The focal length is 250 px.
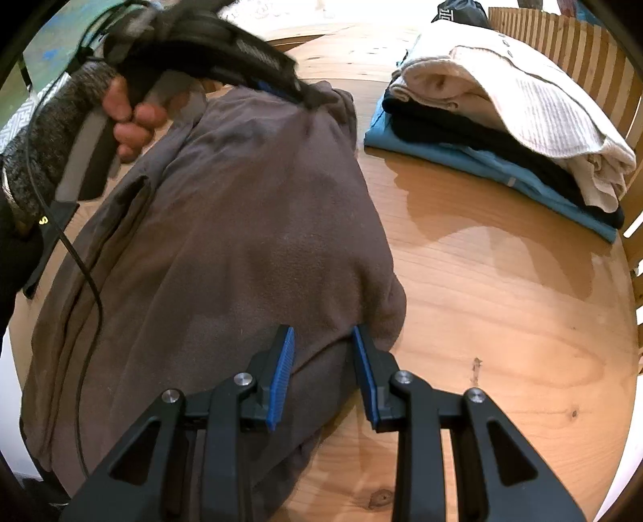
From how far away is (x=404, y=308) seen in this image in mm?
124

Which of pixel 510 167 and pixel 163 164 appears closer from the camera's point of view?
pixel 510 167

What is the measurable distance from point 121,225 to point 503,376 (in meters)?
0.31

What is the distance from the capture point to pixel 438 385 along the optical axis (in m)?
0.11

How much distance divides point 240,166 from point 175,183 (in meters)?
0.07

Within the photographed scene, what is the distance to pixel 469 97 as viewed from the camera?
0.12 meters

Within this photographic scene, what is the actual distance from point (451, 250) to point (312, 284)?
91 millimetres

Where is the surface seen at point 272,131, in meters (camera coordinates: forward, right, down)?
(0.200, -0.046, -0.129)

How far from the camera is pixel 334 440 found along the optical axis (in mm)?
103

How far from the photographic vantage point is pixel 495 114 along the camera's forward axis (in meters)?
0.12

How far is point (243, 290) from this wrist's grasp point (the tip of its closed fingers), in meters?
0.05

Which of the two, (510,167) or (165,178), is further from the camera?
(165,178)

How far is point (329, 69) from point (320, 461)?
49.7cm

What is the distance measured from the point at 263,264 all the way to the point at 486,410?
0.410 ft

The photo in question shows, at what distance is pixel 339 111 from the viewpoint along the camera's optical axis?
198 mm

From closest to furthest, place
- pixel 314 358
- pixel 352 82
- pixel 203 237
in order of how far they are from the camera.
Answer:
pixel 314 358
pixel 203 237
pixel 352 82

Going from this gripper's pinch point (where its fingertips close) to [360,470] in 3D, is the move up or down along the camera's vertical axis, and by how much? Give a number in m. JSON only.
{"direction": "down", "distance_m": 0.064}

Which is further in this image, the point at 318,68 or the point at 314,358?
the point at 318,68

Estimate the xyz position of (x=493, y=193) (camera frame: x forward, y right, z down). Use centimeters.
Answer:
(16.0, 13.8, -6.2)

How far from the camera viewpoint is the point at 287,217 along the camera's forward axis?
0.15 meters

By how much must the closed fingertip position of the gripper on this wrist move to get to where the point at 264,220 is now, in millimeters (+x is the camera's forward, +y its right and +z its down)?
(21, -38, -68)

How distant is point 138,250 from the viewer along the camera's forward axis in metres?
0.17

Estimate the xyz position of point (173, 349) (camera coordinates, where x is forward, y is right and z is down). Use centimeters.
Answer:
(12.2, -8.8, 4.7)

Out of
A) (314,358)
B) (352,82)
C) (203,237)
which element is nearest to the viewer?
(314,358)

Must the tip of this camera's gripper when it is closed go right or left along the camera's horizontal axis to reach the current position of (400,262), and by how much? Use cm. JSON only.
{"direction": "right", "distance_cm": 4.5}

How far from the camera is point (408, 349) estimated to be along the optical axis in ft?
0.40

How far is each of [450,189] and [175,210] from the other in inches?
8.81
